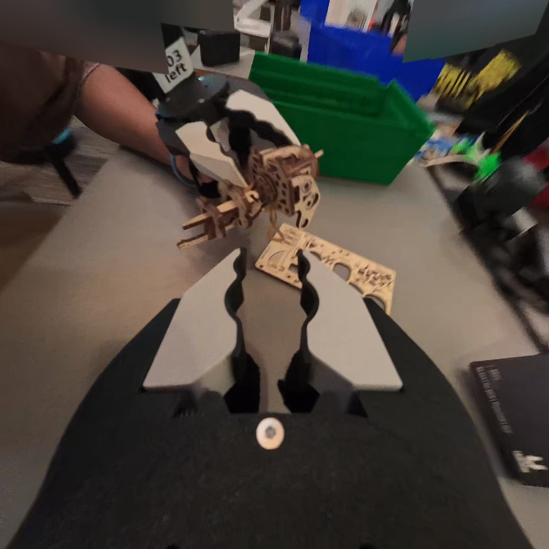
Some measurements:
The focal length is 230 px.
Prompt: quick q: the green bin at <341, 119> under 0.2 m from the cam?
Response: nope

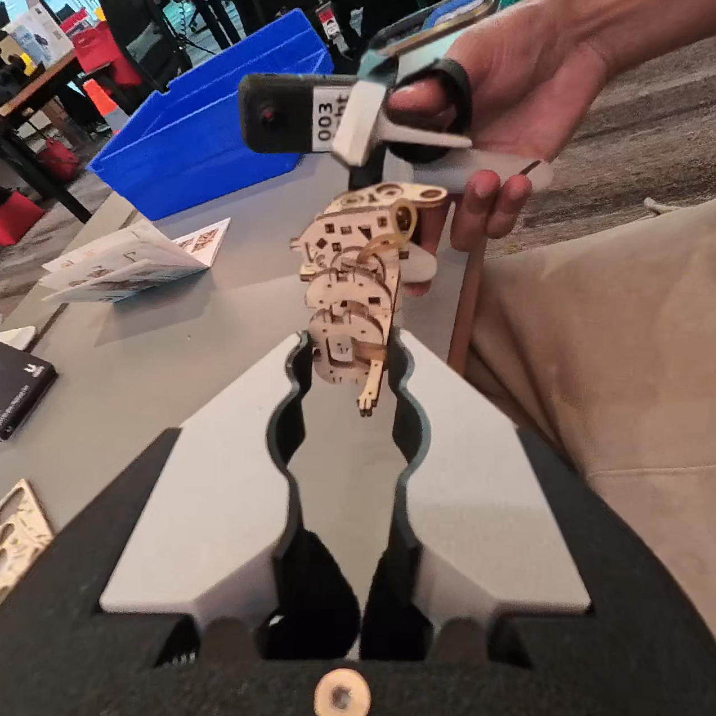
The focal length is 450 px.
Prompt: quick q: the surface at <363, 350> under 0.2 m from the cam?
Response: yep

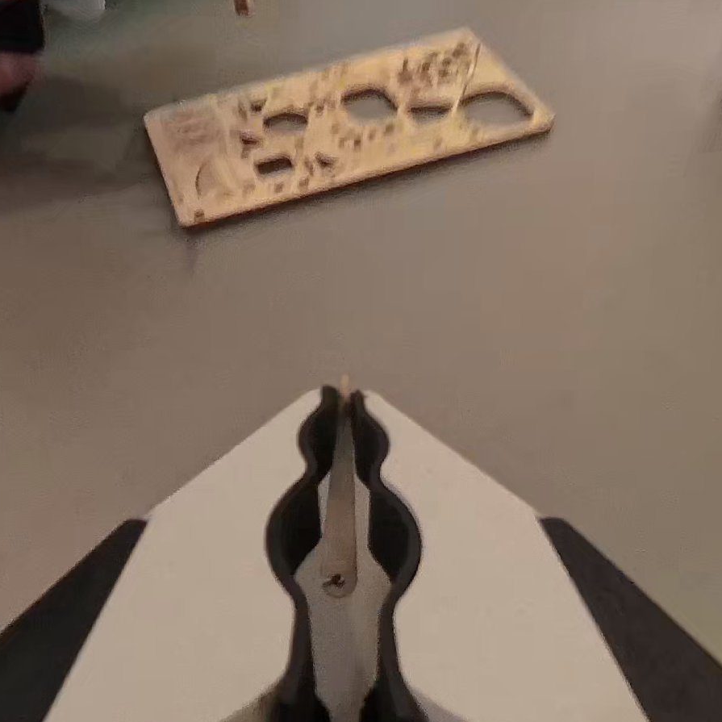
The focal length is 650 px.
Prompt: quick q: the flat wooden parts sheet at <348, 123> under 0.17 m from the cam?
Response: nope

